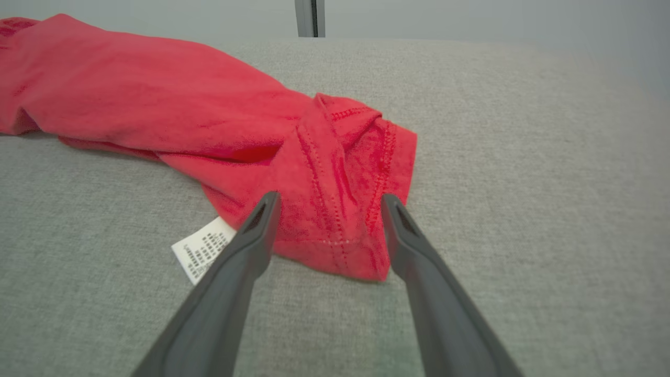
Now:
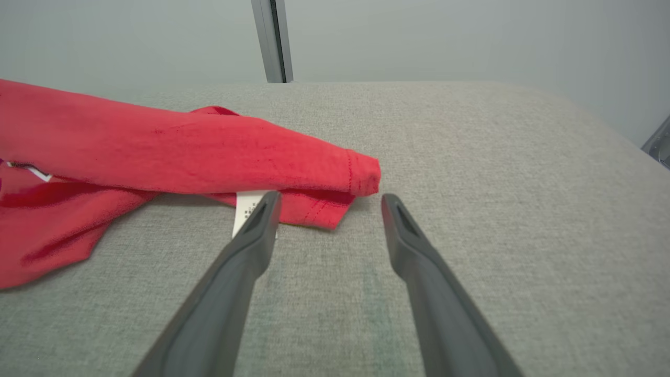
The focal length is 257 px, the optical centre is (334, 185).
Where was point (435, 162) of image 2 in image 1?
[484, 104]
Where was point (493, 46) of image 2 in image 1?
[534, 15]
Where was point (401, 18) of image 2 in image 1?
out of view
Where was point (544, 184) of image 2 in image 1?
[589, 128]
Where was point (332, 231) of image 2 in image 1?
moved
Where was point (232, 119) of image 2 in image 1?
moved
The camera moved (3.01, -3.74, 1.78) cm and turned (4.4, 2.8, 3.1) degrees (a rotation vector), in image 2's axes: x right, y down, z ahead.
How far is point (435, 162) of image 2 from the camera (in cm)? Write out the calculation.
In image 1: (484, 104)
Lens distortion: small
With the camera's turn undone = (484, 104) rotated by (-4.4, -2.8, -3.1) degrees = (461, 120)
Shift in y = 120 - 162 = -42 px
Pixels from centre = 120 - 185 = -65 px
Depth = (focal length * move down - pixels from centre * move ahead) / shift = (257 * (-3.74) - (-65) * 1.78) / (-42) = (-961.18 - (-115.7)) / (-42) = -845.48 / (-42) = 20.1 cm
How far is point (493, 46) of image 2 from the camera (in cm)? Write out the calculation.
In image 1: (534, 15)
Lens distortion: too large to triangulate
Estimated depth: about 54.8 cm
